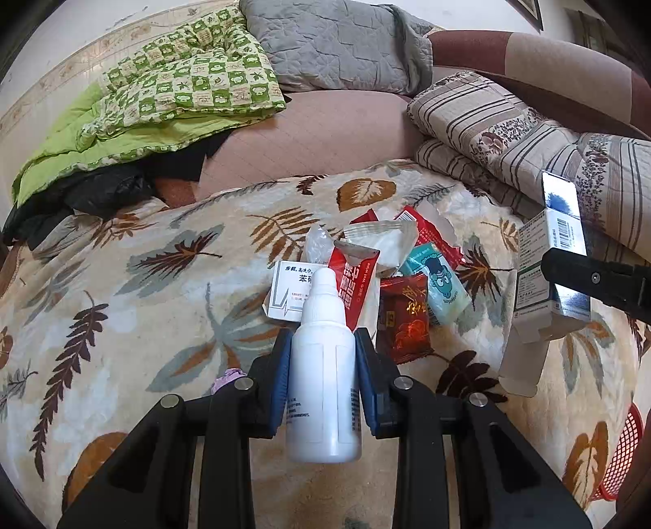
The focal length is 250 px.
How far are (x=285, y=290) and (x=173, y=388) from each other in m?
0.13

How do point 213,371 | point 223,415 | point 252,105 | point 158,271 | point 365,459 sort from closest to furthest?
point 223,415
point 365,459
point 213,371
point 158,271
point 252,105

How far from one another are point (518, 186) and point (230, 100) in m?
0.61

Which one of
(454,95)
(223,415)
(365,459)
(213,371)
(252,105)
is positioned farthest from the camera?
(454,95)

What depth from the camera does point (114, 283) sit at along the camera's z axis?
24.6 centimetres

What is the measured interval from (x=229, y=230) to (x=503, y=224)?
44.7 cm

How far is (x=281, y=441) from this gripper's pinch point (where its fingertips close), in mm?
82

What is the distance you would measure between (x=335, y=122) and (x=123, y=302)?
0.56m

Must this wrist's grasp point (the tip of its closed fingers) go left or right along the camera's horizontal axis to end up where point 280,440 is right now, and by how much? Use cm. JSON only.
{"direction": "left", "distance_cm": 2.8}

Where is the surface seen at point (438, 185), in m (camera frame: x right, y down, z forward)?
(0.245, -0.182, 0.474)

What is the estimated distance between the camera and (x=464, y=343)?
19.2 centimetres

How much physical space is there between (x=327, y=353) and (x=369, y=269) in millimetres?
81

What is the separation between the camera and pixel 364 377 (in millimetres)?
87

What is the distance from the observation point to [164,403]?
0.202 feet

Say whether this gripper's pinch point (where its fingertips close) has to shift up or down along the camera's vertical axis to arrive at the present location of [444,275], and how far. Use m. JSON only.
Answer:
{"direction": "up", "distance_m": 0.031}

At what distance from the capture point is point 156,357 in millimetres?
175

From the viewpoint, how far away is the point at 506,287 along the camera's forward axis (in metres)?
0.24

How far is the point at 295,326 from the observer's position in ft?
0.70

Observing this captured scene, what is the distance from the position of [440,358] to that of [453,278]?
0.08 metres

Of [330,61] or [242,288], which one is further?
[330,61]

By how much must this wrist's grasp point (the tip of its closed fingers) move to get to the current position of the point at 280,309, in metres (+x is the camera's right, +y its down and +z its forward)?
(-0.036, -0.002, 0.077)

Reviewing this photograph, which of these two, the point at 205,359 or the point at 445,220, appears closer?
the point at 205,359

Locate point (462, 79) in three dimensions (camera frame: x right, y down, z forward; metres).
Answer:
(0.383, -0.528, 0.457)

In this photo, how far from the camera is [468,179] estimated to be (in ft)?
1.60

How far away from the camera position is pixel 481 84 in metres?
0.43

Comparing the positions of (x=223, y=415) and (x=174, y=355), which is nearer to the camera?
(x=223, y=415)

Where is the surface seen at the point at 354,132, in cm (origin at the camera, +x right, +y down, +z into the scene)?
(7.5, -33.7, 54.1)
